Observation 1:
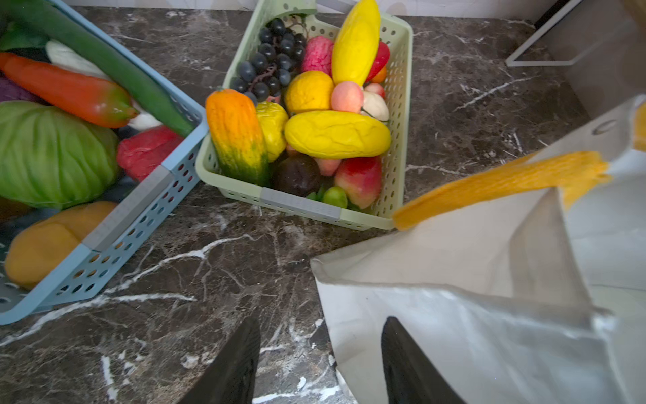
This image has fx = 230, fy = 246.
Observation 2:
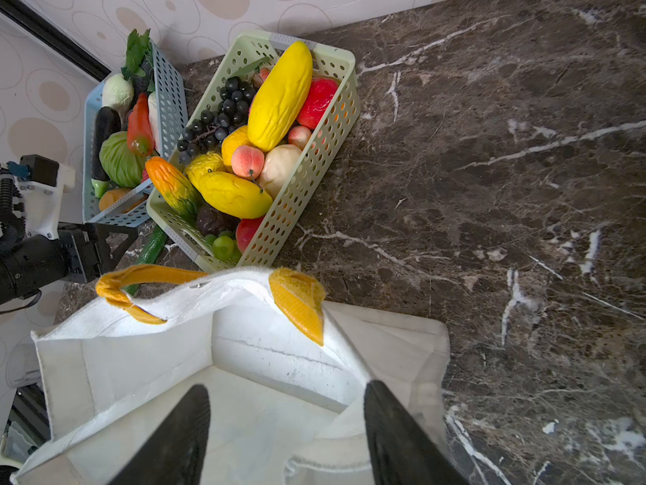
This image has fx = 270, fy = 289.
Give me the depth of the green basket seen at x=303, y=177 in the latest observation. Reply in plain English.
In camera coordinates, the green basket seen at x=303, y=177 in the latest observation has a depth of 13.1 inches.
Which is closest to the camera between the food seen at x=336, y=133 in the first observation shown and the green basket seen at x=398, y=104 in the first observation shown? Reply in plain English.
Comparing the food seen at x=336, y=133 in the first observation shown and the green basket seen at x=398, y=104 in the first observation shown, the smaller distance from the camera belongs to the food.
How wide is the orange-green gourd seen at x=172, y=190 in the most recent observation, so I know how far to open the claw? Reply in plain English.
For the orange-green gourd seen at x=172, y=190 in the most recent observation, the width is 1.7 inches.
